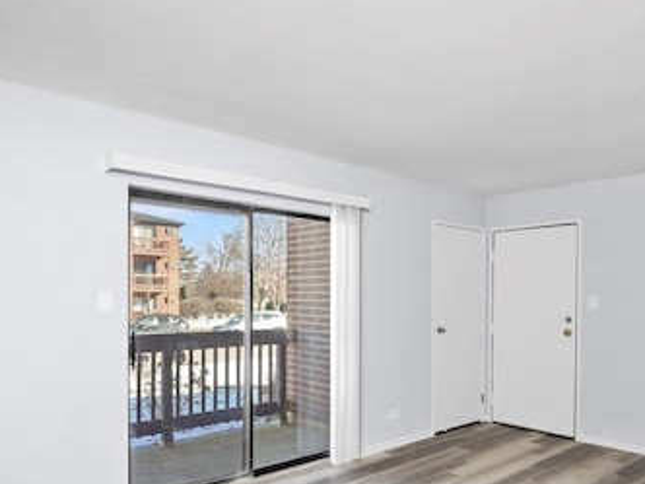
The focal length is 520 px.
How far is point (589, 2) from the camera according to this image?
1947 millimetres

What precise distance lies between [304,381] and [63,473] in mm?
1974

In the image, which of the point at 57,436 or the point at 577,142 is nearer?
the point at 57,436

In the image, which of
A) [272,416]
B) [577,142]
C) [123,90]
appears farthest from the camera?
[272,416]

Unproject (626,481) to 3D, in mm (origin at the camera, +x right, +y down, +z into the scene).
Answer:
(2260, 1774, 3478)

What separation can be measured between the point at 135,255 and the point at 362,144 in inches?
68.7

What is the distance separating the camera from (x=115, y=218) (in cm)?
327

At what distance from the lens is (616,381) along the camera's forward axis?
4.35 m

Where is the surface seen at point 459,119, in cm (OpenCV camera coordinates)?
(87, -75, 326)

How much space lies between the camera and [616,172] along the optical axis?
14.3 ft

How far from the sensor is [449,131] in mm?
3487

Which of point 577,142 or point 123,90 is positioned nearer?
point 123,90

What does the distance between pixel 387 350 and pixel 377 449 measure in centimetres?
87

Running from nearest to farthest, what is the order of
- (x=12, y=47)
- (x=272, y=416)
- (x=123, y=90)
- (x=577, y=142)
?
(x=12, y=47) → (x=123, y=90) → (x=577, y=142) → (x=272, y=416)

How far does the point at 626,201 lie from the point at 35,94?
4541mm

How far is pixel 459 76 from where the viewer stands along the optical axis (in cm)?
265

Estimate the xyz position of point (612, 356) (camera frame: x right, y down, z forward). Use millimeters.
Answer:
(2657, 1050, 4408)

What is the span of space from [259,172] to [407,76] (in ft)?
5.02

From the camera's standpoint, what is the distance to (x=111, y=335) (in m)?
3.19

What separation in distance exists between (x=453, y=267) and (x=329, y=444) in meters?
2.17

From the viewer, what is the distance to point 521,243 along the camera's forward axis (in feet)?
17.3

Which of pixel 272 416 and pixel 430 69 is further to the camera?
pixel 272 416

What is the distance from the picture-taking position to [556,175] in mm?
4589
